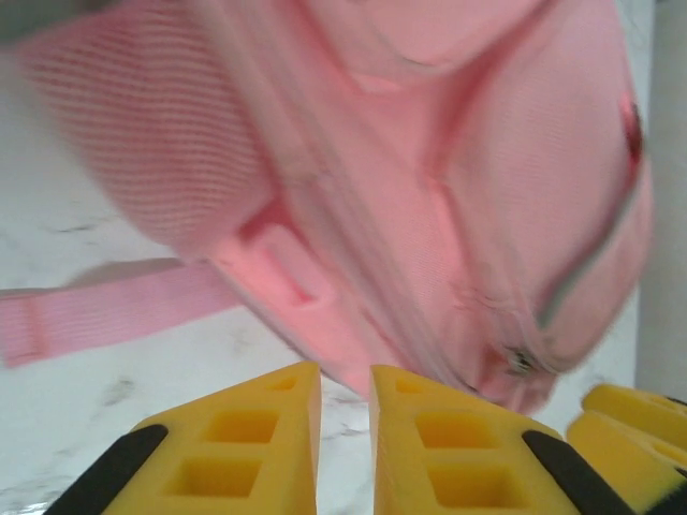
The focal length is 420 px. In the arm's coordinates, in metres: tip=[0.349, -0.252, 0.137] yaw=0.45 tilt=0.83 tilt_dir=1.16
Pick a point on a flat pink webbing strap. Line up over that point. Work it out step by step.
Flat pink webbing strap: pixel (108, 311)
Spot straight below the gripper: (176, 317)
Error right in the picture ≈ -0.027 m
Error up in the picture ≈ 0.005 m
Picture right, in the arm's axes = (cos(yaw), sin(yaw)) = (cos(0.45), sin(0.45)) = (0.900, 0.435)
Picture up, in the arm's axes = (-sin(yaw), cos(yaw)) = (-0.435, 0.900)
Move = error right × picture right + error up × picture up = -0.027 × (0.900, 0.435) + 0.005 × (-0.435, 0.900) = (-0.026, -0.007) m
Target = tip + move = (0.349, -0.252) + (-0.026, -0.007) = (0.323, -0.259) m
Distance to move = √((-0.026)² + (-0.007)²) = 0.027 m
Lined up to begin with (within 0.02 m)? 0.027 ≥ 0.02, so no
